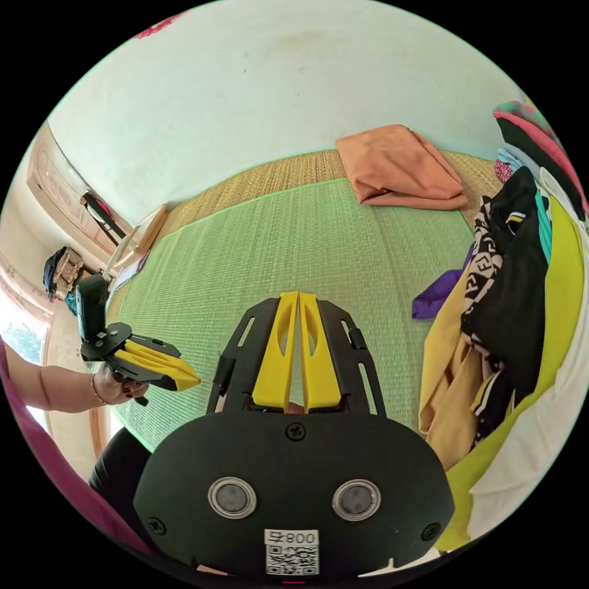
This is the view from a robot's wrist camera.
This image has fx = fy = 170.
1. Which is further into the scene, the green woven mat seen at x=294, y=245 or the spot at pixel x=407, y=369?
green woven mat seen at x=294, y=245
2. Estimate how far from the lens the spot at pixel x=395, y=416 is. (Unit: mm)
176
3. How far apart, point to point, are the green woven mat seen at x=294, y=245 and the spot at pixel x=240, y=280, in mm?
143
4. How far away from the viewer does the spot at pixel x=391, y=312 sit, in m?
0.242
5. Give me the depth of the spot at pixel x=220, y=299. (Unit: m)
0.365
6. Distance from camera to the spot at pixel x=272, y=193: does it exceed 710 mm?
No.
